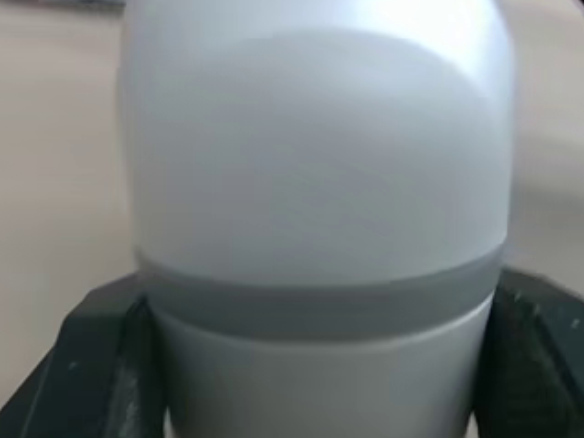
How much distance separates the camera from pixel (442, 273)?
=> ~70mm
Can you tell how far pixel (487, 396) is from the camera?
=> ~82mm
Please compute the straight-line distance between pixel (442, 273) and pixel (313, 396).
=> ~18mm
